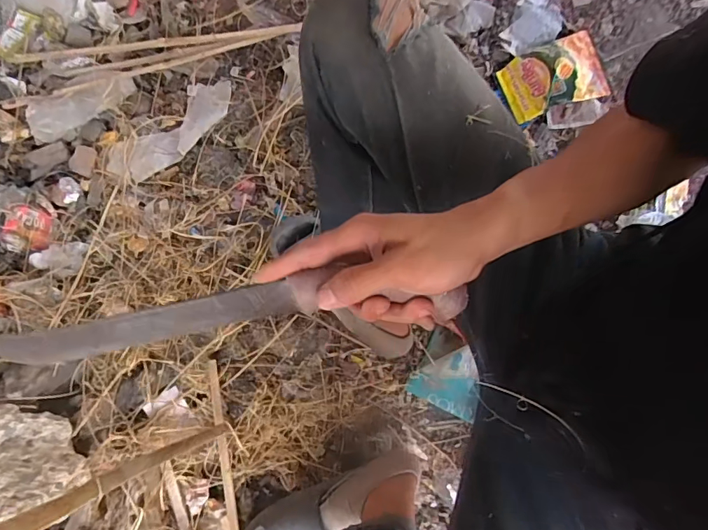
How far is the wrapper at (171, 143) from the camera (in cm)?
95.6
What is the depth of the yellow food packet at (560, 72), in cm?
86.9
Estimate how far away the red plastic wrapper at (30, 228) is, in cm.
92.4
